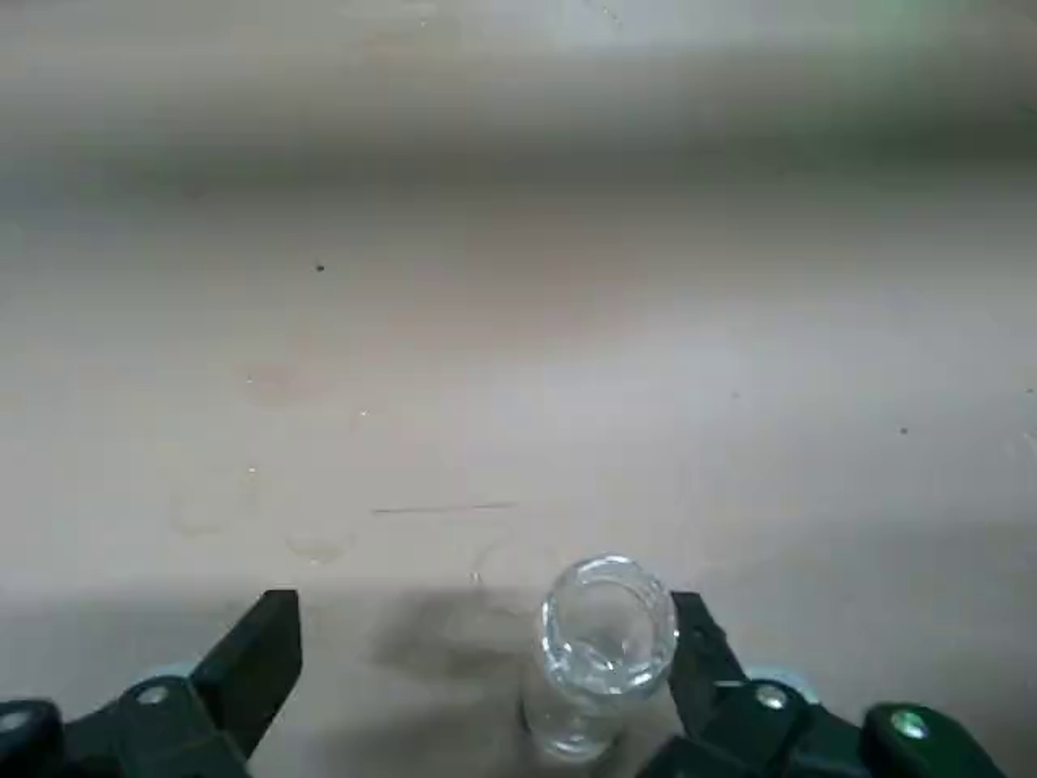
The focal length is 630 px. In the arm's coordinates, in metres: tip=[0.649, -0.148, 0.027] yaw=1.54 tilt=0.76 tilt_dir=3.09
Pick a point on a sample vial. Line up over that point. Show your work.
Sample vial: at (603, 649)
Going straight down, the gripper lands at: (491, 631)
Offset right in the picture ≈ 0.026 m
Offset up in the picture ≈ -0.016 m
Picture right, in the arm's axes = (cos(yaw), sin(yaw)) = (cos(1.54), sin(1.54)) = (0.031, 1.000)
Picture up, in the arm's axes = (-sin(yaw), cos(yaw)) = (-1.000, 0.031)
Move = offset right * picture right + offset up * picture up = 0.026 * (0.031, 1.000) + (-0.016) * (-1.000, 0.031) = (0.017, 0.026) m
Goal = tip + move = (0.649, -0.148) + (0.017, 0.026) = (0.666, -0.122) m
Length of the move = sqrt(0.017^2 + 0.026^2) = 0.031 m
Lined up before moving (within 0.02 m)? 0.031 >= 0.02, so no
